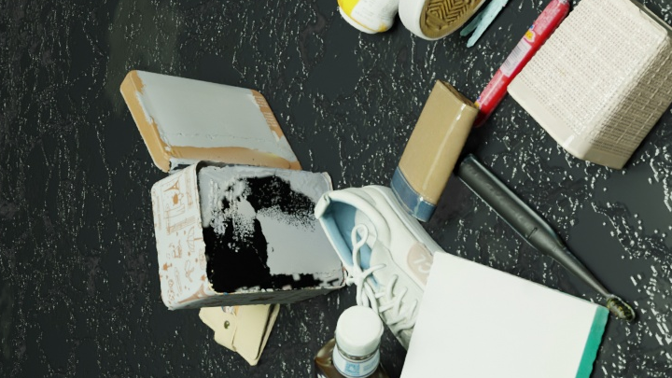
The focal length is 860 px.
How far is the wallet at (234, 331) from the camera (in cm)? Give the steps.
Edge pixels: (198, 313), (278, 313)
Actual size ≈ 9.2 cm
Apparent size = 278 − 198 = 80 px
Distance from the camera = focal length × actual size ÷ apparent size = 860 × 9.2 ÷ 80 = 98.9 cm
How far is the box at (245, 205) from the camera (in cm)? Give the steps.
Edge pixels: (191, 78), (191, 309)
Actual size ≈ 23.7 cm
Apparent size = 309 − 78 = 231 px
Distance from the camera = focal length × actual size ÷ apparent size = 860 × 23.7 ÷ 231 = 88.2 cm
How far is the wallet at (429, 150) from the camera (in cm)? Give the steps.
Edge pixels: (459, 92), (407, 207)
Actual size ≈ 11.7 cm
Apparent size = √((459 − 407)² + (207 − 92)²) = 126 px
Distance from the camera = focal length × actual size ÷ apparent size = 860 × 11.7 ÷ 126 = 79.9 cm
